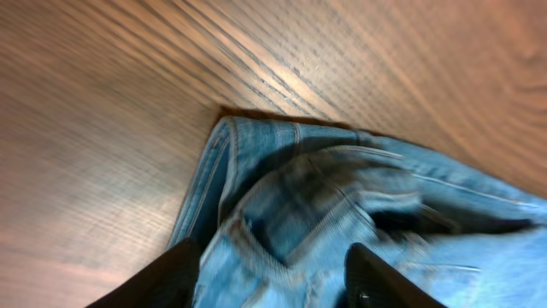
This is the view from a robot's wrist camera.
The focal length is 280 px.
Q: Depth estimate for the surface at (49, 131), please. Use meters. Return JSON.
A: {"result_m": 0.136}
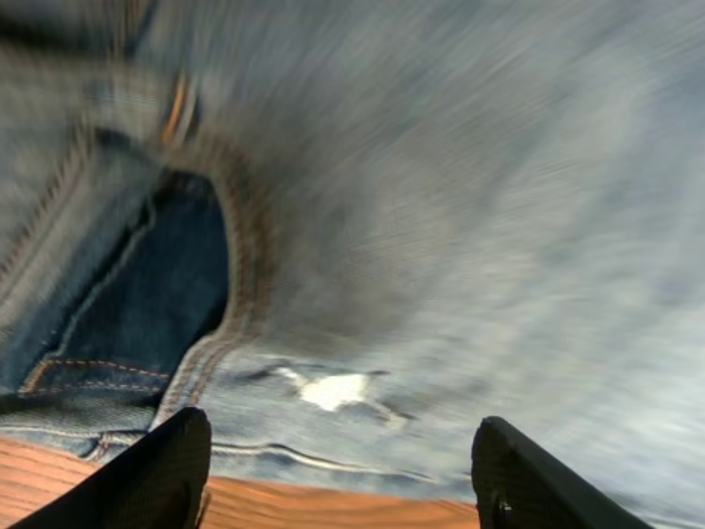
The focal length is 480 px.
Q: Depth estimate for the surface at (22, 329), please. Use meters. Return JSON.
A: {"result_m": 0.140}
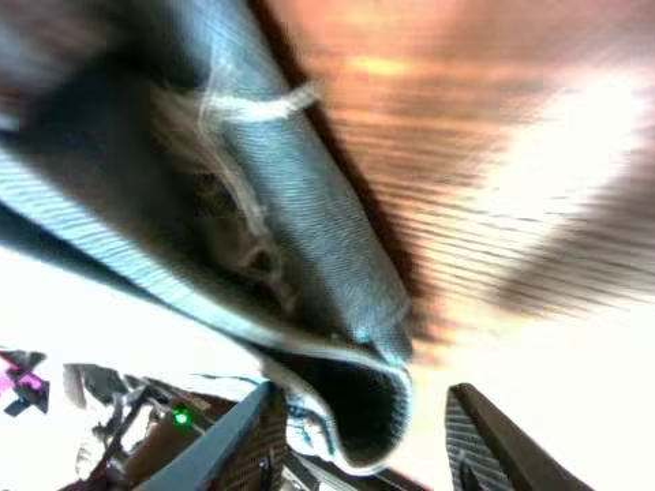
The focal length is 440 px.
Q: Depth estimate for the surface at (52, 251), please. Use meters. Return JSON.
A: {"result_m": 0.088}
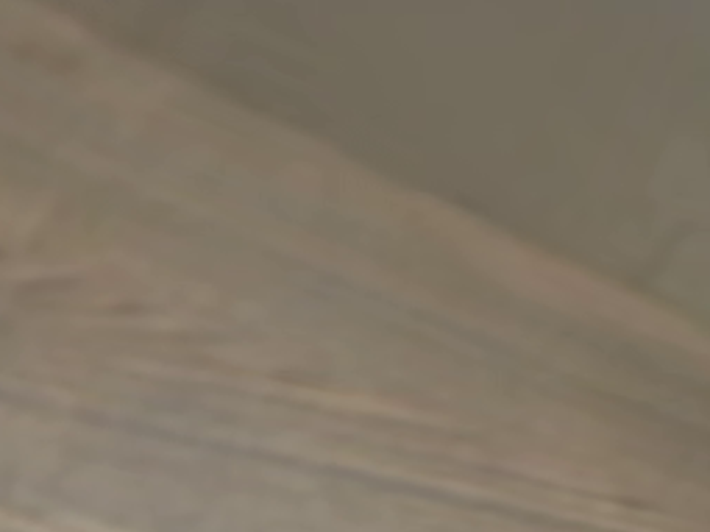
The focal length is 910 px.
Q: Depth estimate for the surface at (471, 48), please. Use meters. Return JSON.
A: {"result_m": 0.588}
